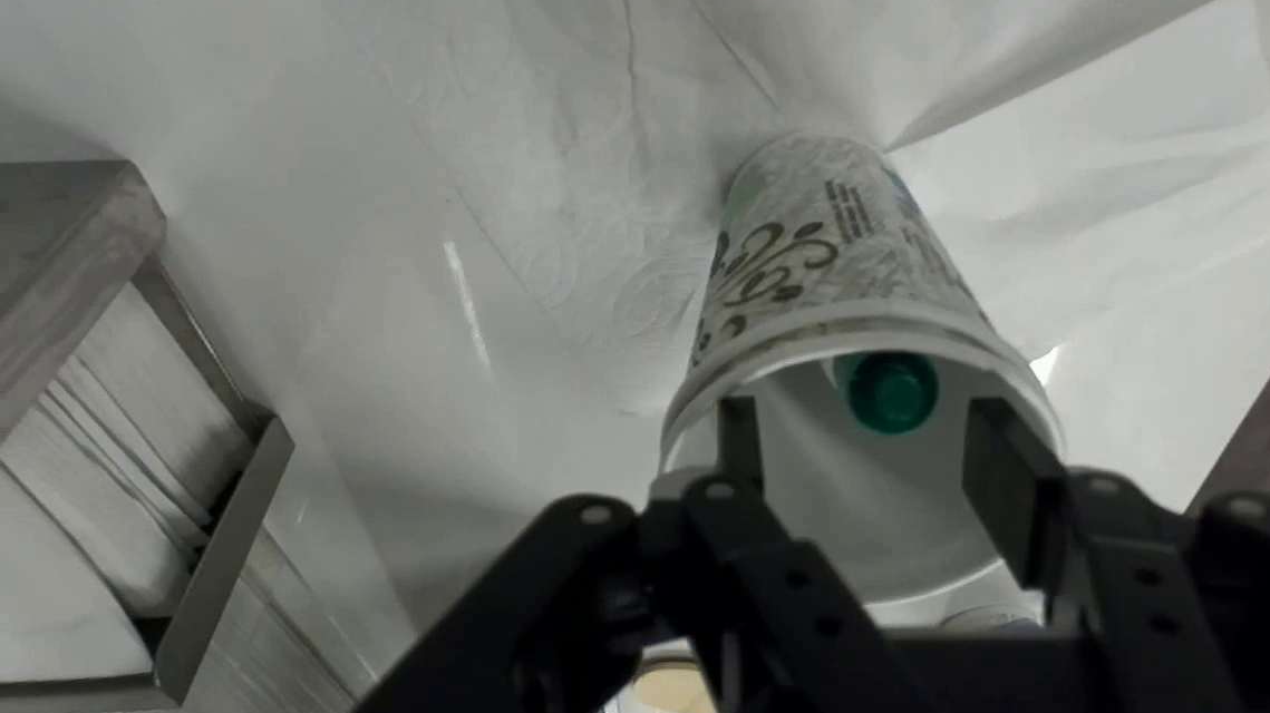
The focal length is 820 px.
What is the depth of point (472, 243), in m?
0.277
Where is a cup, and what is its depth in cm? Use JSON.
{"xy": [825, 264], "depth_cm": 17.9}
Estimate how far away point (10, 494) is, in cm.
21.6
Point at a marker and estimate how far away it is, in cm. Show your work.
Position in the image: (891, 392)
Edges: (843, 394), (938, 394)
Span in pixels = 938 − 843 = 95 px
Physical span ≈ 2.1 cm
Distance = focal length × physical span ÷ span in pixels = 820 × 2.1 ÷ 95 = 18.1 cm
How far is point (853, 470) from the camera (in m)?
0.230
